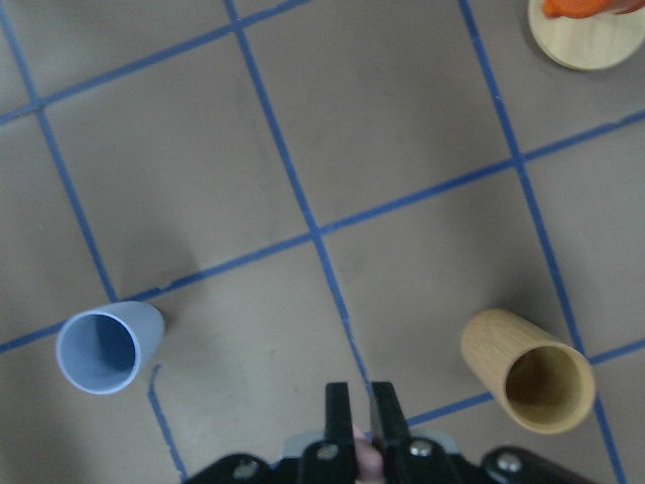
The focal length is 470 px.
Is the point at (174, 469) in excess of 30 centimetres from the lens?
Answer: Yes.
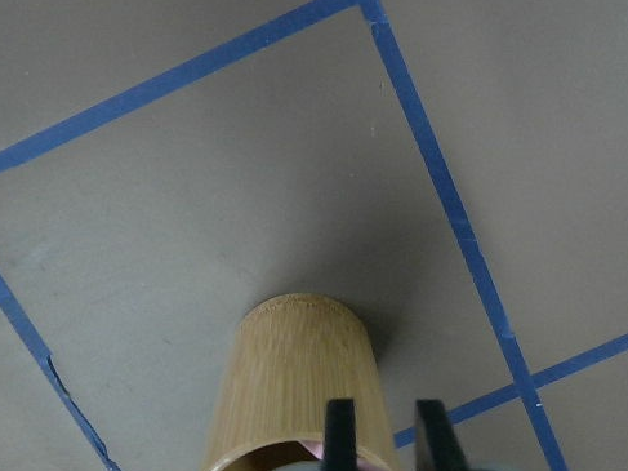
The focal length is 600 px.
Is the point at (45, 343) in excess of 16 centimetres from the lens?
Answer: Yes.
